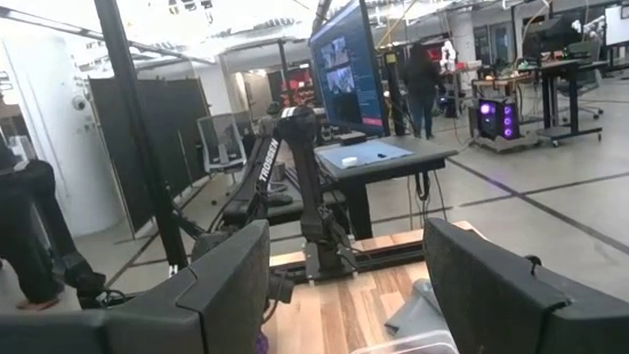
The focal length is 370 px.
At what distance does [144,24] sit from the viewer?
4.337m

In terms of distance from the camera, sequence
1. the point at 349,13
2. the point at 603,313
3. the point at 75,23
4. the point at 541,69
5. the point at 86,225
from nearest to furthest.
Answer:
the point at 603,313 < the point at 349,13 < the point at 75,23 < the point at 86,225 < the point at 541,69

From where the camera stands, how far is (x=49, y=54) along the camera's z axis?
3591 millimetres

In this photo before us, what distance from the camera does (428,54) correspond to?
4853 millimetres

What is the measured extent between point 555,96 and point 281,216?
188.92 inches

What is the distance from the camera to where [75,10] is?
3.620 metres

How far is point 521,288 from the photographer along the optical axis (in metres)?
0.065

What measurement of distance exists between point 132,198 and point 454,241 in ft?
12.990

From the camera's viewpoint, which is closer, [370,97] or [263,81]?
[370,97]

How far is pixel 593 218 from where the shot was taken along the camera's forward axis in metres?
2.747

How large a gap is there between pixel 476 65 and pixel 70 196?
5.321m

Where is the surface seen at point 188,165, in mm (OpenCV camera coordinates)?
(-1551, -149, 4563)

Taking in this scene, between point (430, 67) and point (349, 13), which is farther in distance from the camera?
point (430, 67)

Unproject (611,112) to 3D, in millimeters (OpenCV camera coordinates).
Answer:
(4236, -922, 5253)

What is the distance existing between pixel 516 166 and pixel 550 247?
1.864 meters

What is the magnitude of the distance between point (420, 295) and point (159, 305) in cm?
70.9

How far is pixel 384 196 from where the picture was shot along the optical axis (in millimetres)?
3924

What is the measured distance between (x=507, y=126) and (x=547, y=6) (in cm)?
162.2

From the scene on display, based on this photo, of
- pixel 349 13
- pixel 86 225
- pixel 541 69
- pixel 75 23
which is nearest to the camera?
pixel 349 13

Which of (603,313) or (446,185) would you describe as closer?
(603,313)

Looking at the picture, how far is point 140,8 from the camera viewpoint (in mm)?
4296

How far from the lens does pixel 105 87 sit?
133.41 inches

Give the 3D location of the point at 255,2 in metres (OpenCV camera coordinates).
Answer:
(-0.724, -2.118, 4.450)
